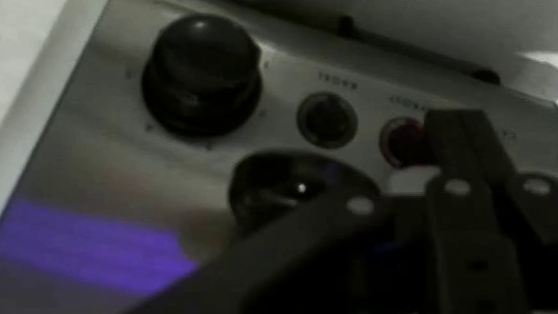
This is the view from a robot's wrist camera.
- Planning a pinch grasp: is the knob at (201, 70) narrower than the 5 centimetres finger gap?
- yes
- Tell me the distance from the viewpoint to the knob at (201, 70). Roughly is fine. Write numbers in words.
- seventeen centimetres
